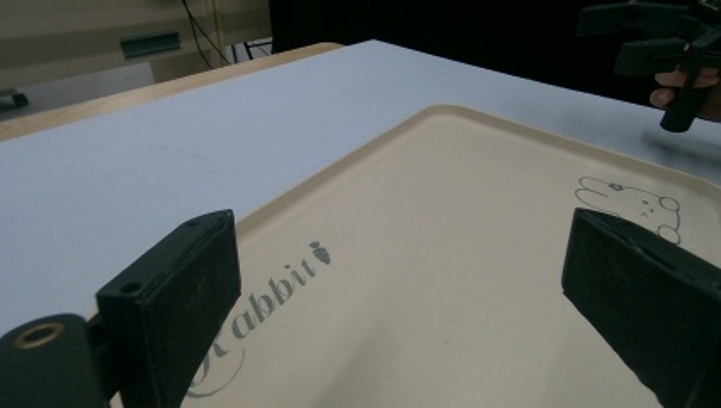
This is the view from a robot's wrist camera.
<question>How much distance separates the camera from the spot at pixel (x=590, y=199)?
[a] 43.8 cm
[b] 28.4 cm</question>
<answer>b</answer>
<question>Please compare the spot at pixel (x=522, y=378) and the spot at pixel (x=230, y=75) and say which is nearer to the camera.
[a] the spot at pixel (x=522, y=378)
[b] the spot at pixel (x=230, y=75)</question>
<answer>a</answer>
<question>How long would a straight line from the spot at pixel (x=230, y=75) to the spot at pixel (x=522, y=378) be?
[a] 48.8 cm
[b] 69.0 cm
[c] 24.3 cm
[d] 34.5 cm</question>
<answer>a</answer>
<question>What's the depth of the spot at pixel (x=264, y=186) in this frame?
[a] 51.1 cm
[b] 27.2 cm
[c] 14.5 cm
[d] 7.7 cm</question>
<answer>b</answer>
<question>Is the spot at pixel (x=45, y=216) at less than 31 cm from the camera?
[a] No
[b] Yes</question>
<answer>b</answer>
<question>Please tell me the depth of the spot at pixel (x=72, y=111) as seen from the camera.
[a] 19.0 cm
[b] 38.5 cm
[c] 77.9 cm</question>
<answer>b</answer>
